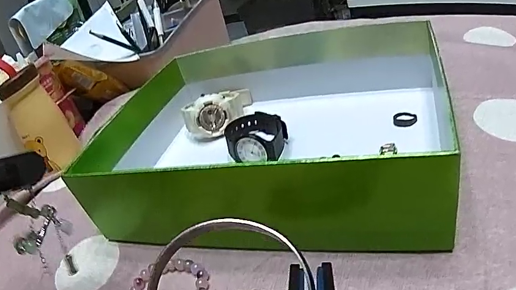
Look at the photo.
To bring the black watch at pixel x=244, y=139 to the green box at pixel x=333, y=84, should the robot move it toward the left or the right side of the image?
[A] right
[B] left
A
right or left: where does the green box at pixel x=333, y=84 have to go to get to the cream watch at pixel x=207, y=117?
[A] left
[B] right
A
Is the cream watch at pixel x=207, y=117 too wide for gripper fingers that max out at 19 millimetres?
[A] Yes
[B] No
A
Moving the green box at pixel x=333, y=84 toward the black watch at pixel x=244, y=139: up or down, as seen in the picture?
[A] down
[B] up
A
